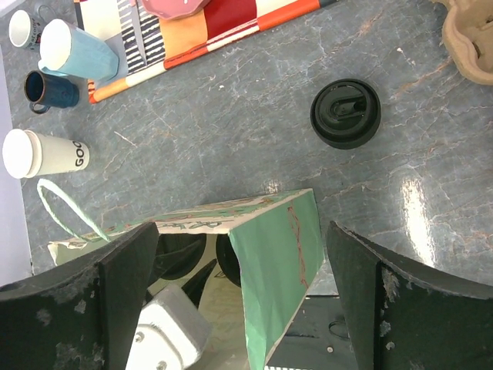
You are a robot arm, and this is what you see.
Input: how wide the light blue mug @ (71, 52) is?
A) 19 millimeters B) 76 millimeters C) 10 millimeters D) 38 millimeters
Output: B
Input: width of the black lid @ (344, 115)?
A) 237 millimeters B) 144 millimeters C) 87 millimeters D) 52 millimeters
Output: C
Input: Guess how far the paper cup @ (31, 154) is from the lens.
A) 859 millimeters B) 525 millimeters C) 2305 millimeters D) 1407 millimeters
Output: B
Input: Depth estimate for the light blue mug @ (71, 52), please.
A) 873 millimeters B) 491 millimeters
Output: B
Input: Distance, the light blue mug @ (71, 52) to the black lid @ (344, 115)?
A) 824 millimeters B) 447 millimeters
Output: B
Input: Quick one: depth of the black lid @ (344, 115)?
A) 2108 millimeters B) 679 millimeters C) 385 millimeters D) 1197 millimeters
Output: C
